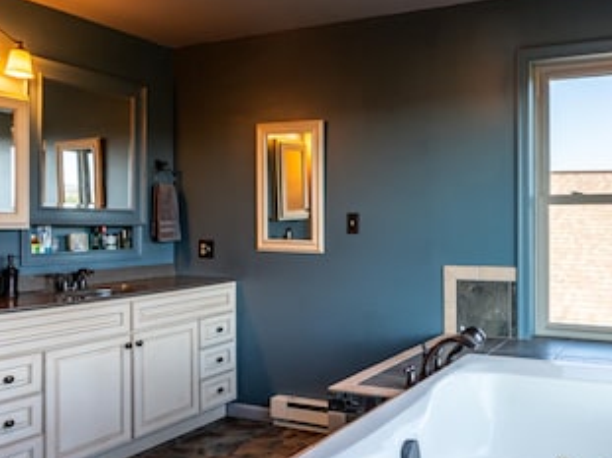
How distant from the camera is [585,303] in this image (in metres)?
2.69

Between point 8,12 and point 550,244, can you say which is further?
point 8,12

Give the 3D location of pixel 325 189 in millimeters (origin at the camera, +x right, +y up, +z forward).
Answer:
(130, 221, 3456)

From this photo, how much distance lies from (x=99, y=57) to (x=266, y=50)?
928 millimetres

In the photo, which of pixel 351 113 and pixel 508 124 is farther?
pixel 351 113

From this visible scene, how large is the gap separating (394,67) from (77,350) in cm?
208

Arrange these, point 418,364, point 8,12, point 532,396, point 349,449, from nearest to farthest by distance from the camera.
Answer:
point 349,449, point 532,396, point 418,364, point 8,12

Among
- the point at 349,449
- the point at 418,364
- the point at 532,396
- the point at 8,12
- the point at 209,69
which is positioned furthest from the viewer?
the point at 209,69

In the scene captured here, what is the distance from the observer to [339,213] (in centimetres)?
341

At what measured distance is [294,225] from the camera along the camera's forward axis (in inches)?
143

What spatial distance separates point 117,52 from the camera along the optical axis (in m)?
3.82

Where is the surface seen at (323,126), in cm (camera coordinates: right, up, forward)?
(12, 58, 346)

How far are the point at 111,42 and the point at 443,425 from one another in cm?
299

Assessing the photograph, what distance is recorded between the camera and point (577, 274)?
8.94ft

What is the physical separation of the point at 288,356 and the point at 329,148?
1.25 m

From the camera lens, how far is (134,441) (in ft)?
10.8

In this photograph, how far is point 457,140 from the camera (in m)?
2.99

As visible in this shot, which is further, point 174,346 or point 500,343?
point 174,346

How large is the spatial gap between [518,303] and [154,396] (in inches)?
76.6

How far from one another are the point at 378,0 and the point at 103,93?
1.70 m

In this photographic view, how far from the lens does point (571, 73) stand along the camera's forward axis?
274 cm

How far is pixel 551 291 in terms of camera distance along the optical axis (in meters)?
2.79

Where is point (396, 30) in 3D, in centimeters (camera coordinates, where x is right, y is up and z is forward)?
(50, 106, 320)
